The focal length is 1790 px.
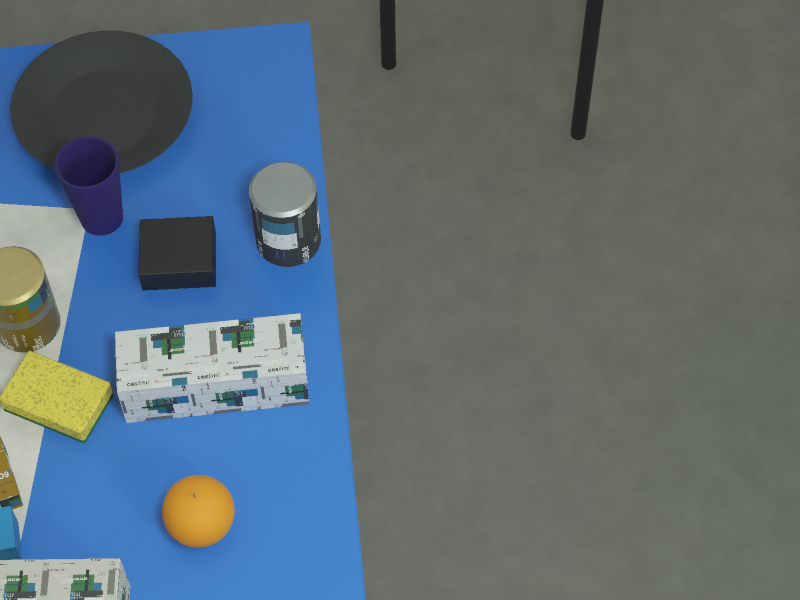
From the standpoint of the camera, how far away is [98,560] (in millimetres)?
1765

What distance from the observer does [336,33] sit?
3.366 meters

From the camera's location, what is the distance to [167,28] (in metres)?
3.376

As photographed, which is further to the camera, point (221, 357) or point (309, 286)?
point (309, 286)

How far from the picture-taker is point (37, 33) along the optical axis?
11.065ft

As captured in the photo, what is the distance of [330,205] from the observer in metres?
3.167

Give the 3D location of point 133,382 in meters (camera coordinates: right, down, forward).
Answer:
(-0.279, 0.086, 1.870)

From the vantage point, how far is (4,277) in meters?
1.894

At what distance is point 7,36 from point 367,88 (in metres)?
0.691

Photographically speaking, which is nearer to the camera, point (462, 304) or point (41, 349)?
point (41, 349)

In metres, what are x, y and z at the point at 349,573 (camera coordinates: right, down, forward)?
(-0.052, 0.281, 1.838)

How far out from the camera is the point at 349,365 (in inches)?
118.16

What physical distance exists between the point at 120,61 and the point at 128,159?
151 mm

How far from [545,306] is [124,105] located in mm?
1109

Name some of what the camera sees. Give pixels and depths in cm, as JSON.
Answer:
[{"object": "plate", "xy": [102, 97], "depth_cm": 214.9}, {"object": "box", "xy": [211, 368], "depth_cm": 187.8}]

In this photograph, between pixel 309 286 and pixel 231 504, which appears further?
pixel 309 286

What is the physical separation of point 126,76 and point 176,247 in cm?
27.9

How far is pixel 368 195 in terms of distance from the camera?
10.423ft
